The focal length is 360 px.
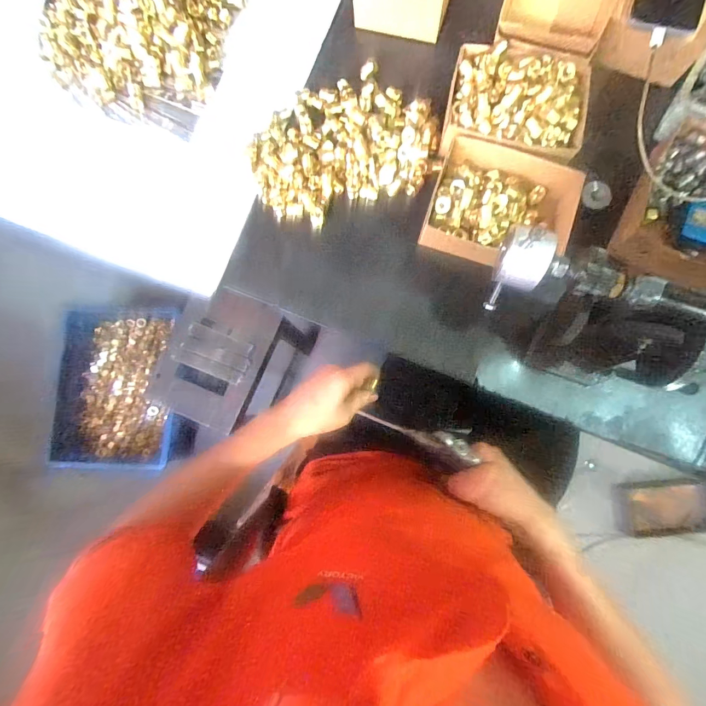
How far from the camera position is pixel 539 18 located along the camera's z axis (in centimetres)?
47.3

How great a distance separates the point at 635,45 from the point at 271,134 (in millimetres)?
455

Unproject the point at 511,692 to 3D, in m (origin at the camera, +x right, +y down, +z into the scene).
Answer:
(0.081, 0.172, 0.183)

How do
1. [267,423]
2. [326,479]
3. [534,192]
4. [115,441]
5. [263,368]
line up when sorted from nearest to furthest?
[267,423]
[534,192]
[326,479]
[263,368]
[115,441]

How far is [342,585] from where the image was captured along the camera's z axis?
0.239m

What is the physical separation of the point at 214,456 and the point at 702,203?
631 mm

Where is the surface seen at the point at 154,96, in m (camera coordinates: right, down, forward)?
(-0.275, -0.355, 0.499)

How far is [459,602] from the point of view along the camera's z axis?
0.236m

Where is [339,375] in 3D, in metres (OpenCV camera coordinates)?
(-0.015, 0.024, 0.398)

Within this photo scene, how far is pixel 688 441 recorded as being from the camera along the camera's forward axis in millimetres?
427

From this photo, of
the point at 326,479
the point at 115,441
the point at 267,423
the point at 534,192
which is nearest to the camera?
the point at 267,423

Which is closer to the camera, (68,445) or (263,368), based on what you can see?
(263,368)

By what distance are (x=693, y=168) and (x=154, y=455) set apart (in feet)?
3.946

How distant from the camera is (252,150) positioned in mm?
467

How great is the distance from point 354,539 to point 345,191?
403 mm

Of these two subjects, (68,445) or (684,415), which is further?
(68,445)

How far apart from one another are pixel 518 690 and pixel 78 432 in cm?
116.5

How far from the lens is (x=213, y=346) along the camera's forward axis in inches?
27.10

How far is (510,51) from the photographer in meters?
0.431

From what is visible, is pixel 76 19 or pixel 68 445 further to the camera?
pixel 68 445

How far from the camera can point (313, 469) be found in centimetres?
55.1

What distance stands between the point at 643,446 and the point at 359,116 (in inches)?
21.16

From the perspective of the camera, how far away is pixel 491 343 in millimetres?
440
